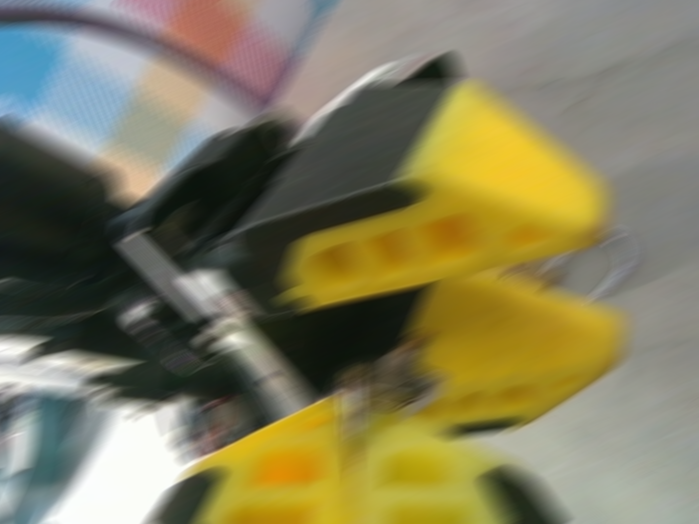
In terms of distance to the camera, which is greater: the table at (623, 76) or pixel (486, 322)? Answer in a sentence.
Of the pair the table at (623, 76) and pixel (486, 322), the one farther out is the table at (623, 76).
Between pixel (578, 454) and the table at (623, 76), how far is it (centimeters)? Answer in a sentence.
distance from the table at (623, 76) to pixel (578, 454) is roughly 25.2cm
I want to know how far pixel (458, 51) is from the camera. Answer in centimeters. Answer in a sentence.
The camera is separated from pixel (458, 51) by 41.3cm.
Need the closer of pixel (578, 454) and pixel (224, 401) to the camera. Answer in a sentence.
Of pixel (578, 454) and pixel (224, 401), the camera is closer to pixel (578, 454).
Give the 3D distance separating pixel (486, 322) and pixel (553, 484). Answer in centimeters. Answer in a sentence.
The estimated distance from pixel (553, 484) to pixel (486, 322) is 18.4cm.
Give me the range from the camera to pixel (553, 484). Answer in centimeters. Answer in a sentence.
Looking through the camera, pixel (553, 484) is about 24.6cm away.
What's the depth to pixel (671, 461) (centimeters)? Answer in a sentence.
The distance from the camera to pixel (671, 461) is 21.5cm.
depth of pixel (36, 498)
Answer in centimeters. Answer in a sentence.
The estimated depth of pixel (36, 498) from the camera is 69.0cm.
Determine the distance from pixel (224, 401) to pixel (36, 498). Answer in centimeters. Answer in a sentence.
Between pixel (224, 401) and pixel (36, 498), the distance is 48.7cm.
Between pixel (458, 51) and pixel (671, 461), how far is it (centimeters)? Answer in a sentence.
Pixel (671, 461) and pixel (458, 51) are 36.8cm apart.
